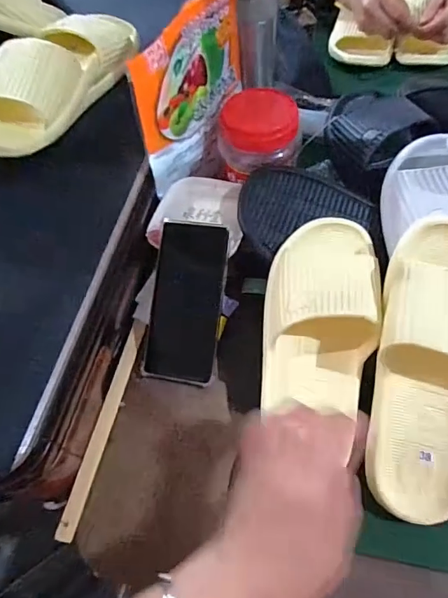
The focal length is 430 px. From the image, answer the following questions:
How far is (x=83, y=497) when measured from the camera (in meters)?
0.406

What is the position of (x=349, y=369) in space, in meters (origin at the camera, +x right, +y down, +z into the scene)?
(0.115, 0.064, 0.395)

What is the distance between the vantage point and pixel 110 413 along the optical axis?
0.445 metres

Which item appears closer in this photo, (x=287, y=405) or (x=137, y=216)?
(x=287, y=405)

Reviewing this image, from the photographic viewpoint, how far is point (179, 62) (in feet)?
1.355

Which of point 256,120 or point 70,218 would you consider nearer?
point 256,120

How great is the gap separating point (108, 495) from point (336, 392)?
0.233 m

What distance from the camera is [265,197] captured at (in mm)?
457

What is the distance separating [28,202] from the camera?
49.7 cm

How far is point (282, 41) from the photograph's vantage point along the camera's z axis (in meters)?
0.646

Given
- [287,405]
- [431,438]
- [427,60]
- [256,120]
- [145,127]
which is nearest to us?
[287,405]

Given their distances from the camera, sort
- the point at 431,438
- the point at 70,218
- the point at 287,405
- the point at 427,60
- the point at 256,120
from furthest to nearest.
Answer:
1. the point at 427,60
2. the point at 70,218
3. the point at 256,120
4. the point at 431,438
5. the point at 287,405

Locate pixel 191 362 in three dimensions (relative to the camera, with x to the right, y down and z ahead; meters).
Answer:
(-0.033, 0.066, 0.450)

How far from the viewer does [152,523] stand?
395 mm

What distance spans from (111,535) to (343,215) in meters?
0.382

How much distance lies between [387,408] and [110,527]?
26.7 cm

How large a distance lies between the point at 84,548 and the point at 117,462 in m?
0.073

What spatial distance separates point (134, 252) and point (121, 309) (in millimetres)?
64

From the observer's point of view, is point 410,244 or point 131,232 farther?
point 131,232

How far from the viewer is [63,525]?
39.3 cm

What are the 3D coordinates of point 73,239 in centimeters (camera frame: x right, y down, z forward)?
(-18.2, -7.2, 52.4)

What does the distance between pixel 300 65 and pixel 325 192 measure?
0.302m

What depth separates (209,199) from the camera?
0.500 m
